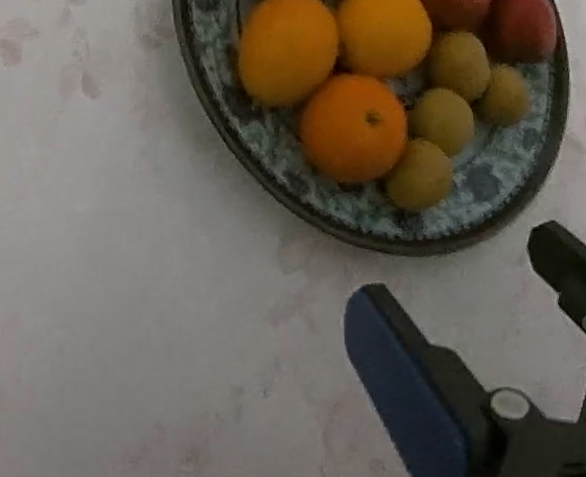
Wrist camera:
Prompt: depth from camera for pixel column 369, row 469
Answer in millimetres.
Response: 208 millimetres

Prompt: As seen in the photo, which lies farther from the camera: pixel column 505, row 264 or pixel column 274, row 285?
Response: Pixel column 505, row 264

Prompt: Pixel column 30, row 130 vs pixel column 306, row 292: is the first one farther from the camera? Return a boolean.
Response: False

